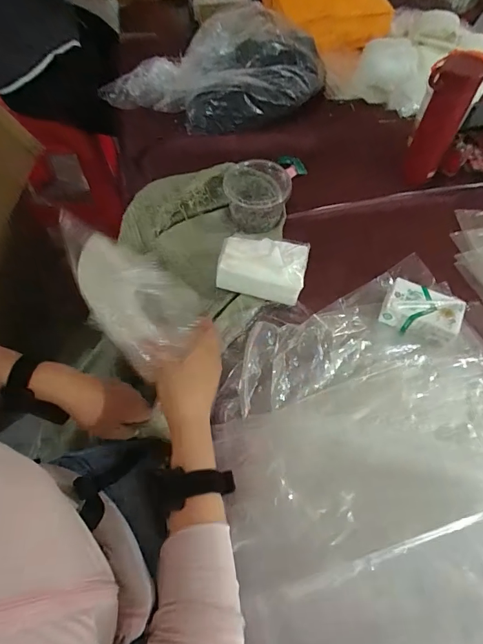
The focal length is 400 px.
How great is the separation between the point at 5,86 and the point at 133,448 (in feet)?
3.14

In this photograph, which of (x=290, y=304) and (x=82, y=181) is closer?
(x=290, y=304)

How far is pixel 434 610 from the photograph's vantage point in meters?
0.43

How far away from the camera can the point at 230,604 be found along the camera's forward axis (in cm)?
31.7

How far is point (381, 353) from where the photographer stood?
0.58 m

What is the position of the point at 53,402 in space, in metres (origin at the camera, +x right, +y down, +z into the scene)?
(-0.210, 0.090, 0.445)

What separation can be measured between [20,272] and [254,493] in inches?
27.08

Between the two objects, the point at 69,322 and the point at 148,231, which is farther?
the point at 69,322

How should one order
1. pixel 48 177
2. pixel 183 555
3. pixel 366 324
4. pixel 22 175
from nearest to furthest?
pixel 183 555, pixel 366 324, pixel 22 175, pixel 48 177

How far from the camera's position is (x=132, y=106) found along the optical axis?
84.7 centimetres

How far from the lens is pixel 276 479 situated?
1.584 feet

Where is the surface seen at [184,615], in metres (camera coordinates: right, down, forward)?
(-0.043, 0.224, 0.304)

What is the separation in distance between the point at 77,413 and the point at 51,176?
4.041ft

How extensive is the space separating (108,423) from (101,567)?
7.51 inches

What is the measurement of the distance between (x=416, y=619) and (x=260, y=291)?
439 millimetres

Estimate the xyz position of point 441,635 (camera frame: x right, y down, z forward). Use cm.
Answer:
(20.9, 32.8, 41.8)

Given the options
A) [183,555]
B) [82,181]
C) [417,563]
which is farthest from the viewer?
[82,181]

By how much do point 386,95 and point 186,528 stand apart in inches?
39.92

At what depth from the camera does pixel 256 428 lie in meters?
0.51

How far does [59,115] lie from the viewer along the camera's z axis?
104.4 centimetres

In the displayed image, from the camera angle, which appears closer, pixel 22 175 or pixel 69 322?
pixel 69 322

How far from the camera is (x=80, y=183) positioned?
62.30 inches

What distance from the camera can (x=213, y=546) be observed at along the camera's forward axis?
1.105 feet
